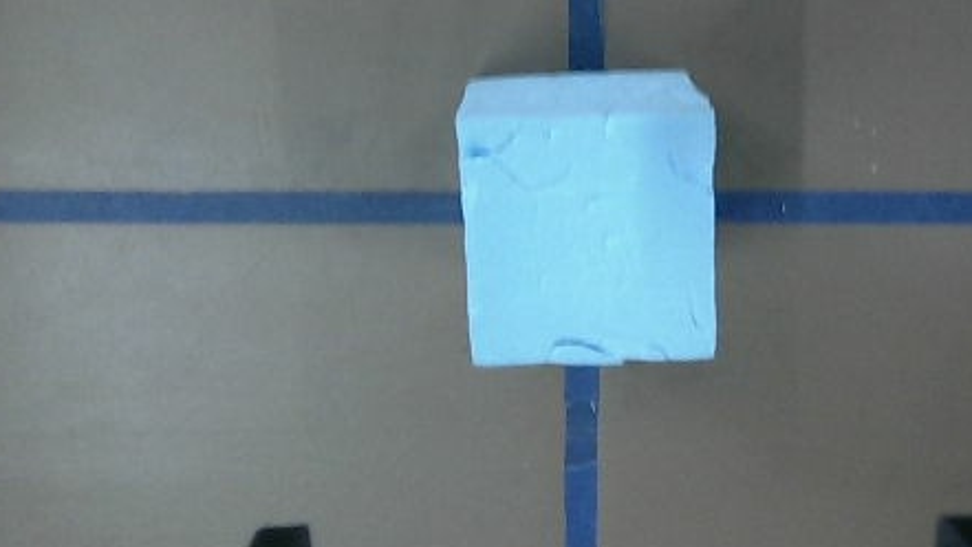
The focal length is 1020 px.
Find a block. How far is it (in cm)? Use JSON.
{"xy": [585, 168], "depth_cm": 23.7}
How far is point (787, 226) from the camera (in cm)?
30.2
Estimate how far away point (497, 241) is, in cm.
24.1
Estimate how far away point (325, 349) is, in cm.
31.3
